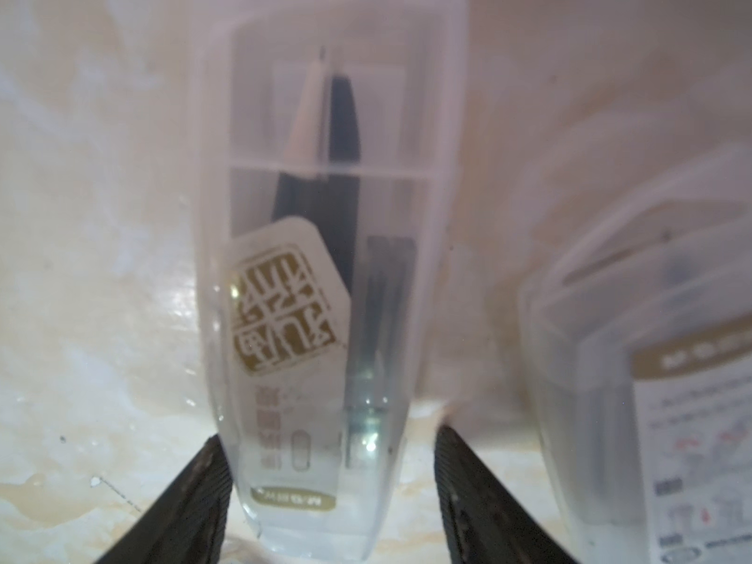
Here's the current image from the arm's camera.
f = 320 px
In which direction and by how much should the end effector translate sideways to align with the label located at (708, 504)? Answer in inches. Count right as positive. Answer: 3.1
